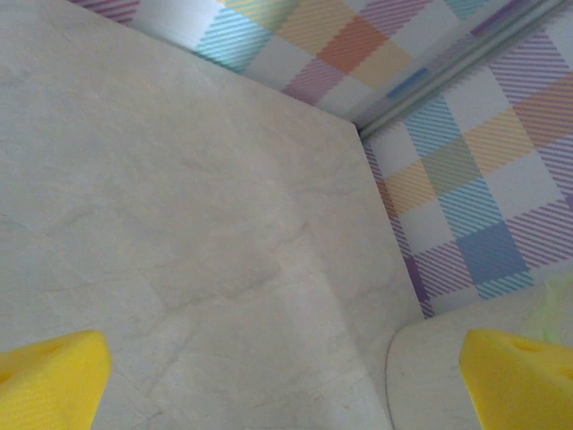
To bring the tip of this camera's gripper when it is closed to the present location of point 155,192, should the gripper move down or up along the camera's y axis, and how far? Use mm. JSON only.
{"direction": "up", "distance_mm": 59}

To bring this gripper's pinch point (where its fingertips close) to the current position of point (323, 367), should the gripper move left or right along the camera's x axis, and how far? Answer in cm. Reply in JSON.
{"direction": "right", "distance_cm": 4.8}

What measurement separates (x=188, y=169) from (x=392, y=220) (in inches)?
19.27

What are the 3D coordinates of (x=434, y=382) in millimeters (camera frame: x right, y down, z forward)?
(182, 197, 414)

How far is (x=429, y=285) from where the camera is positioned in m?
0.68

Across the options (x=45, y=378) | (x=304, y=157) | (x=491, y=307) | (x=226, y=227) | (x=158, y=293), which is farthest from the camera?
(x=304, y=157)

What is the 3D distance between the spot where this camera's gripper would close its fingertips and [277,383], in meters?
0.29

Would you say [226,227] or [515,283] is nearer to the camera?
[226,227]

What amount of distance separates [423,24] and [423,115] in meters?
0.19

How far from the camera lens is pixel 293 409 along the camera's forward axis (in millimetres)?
352

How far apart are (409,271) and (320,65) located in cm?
42.8

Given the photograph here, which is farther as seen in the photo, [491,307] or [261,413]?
[491,307]

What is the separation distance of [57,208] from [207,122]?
0.708ft

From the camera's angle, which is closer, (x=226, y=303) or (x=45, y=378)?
(x=45, y=378)

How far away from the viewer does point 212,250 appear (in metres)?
0.37

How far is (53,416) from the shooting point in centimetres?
7.2

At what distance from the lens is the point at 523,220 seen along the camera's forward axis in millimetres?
571

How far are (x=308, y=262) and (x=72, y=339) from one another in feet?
1.28

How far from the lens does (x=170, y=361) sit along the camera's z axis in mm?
293

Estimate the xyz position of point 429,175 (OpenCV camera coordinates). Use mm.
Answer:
(291, -81, 691)

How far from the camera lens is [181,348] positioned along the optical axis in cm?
30.4

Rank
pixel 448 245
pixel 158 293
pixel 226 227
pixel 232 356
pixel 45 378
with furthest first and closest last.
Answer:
pixel 448 245
pixel 226 227
pixel 232 356
pixel 158 293
pixel 45 378

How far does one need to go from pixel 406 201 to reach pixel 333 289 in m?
0.34

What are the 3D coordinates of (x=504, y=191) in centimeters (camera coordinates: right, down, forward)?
(38.0, -4.2, 59.4)

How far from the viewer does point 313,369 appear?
39.1cm

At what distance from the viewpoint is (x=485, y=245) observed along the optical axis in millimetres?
610

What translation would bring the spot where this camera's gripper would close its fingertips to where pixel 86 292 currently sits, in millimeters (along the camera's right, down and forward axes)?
(-154, 25, 180)
